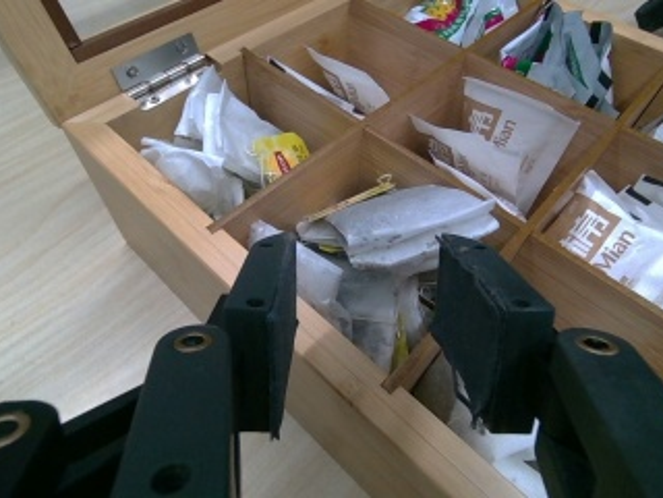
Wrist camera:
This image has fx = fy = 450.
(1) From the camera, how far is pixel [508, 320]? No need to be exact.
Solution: Roughly 7 cm.
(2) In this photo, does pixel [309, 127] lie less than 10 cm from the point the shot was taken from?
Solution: Nope.
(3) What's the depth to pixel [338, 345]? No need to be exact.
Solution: Roughly 12 cm.
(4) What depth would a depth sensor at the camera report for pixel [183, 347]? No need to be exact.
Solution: Roughly 7 cm.
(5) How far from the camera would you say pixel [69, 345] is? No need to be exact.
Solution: Roughly 20 cm.
